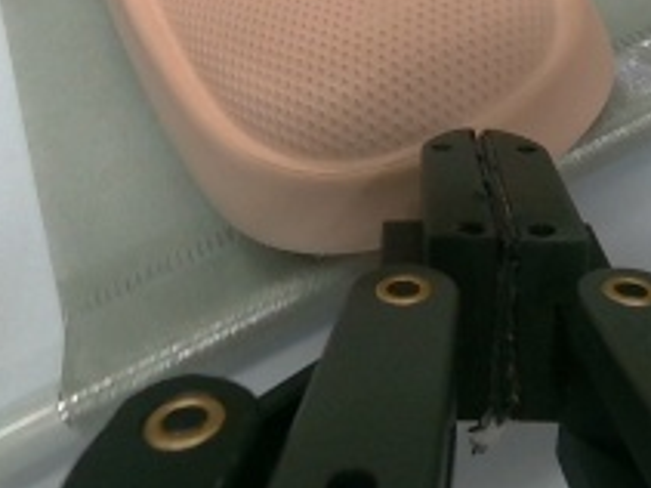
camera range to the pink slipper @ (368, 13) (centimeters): 12.1
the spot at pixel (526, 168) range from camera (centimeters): 9.1
